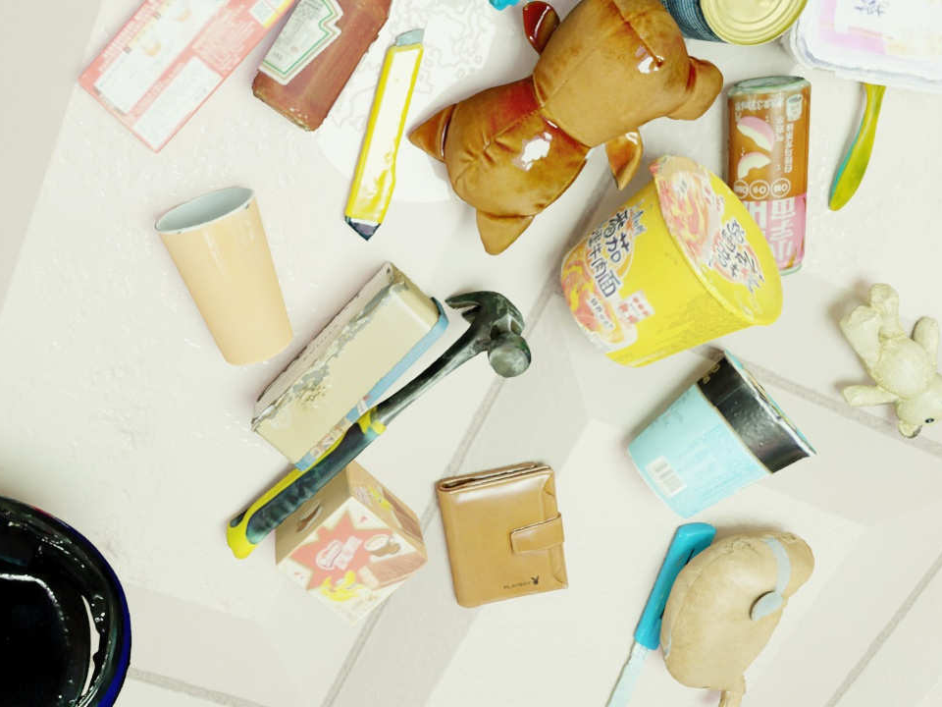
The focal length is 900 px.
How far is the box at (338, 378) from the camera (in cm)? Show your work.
Edges: (422, 291), (272, 447)
Real size parallel to the image plane ≈ 17.1 cm
Size in the image = √((422 - 272)² + (447 - 291)²) = 216 px
Distance = focal length · real size / size in the image = 900 · 17.1 / 216 = 71.3 cm
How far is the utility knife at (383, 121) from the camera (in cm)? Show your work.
Edges: (411, 29), (362, 237)
Real size parallel to the image plane ≈ 16.3 cm
Size in the image = √((411 - 362)² + (237 - 29)²) = 214 px
Distance = focal length · real size / size in the image = 900 · 16.3 / 214 = 68.6 cm
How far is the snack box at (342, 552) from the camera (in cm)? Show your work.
Edges: (301, 587), (400, 500)
Real size parallel to the image plane ≈ 11.5 cm
Size in the image = √((400 - 301)² + (587 - 500)²) = 132 px
Distance = focal length · real size / size in the image = 900 · 11.5 / 132 = 78.4 cm
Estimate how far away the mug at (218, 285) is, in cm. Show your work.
Edges: (199, 196), (255, 363)
Real size parallel to the image plane ≈ 13.6 cm
Size in the image = √((255 - 199)² + (363 - 196)²) = 176 px
Distance = focal length · real size / size in the image = 900 · 13.6 / 176 = 69.5 cm
